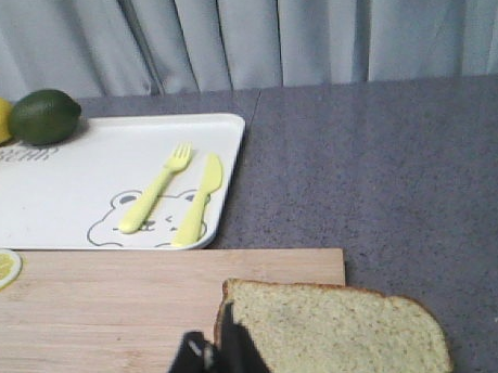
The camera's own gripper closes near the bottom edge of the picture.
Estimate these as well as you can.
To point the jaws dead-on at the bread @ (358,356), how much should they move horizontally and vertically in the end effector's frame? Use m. Right 0.086 m and down 0.115 m
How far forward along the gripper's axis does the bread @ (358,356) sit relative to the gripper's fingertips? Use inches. 6.8 in
